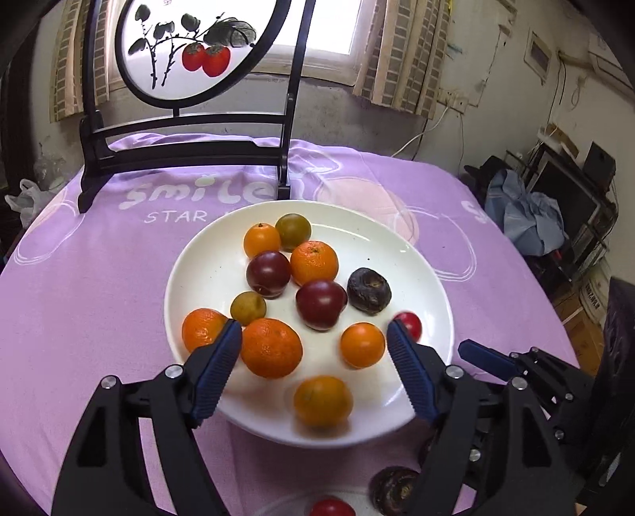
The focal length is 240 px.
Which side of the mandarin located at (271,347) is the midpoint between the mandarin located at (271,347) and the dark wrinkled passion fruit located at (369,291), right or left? right
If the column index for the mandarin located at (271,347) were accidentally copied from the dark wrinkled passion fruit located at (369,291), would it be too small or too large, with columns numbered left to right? too large
